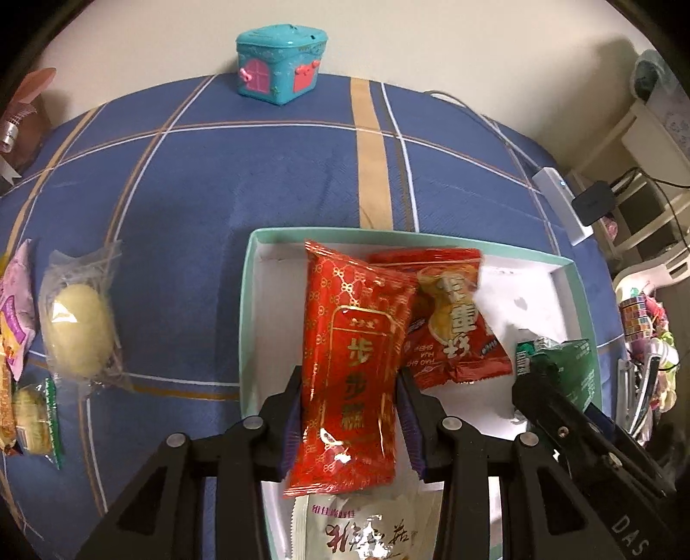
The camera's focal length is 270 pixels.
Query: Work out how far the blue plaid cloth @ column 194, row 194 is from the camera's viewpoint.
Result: 164 millimeters
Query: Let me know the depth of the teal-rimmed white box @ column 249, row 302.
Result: 126 millimeters
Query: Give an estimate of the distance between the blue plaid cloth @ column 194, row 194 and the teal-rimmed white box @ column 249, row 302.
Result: 112 millimeters
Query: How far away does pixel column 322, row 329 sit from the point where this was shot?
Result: 104 millimeters
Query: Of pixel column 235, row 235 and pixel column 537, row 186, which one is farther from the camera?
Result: pixel column 537, row 186
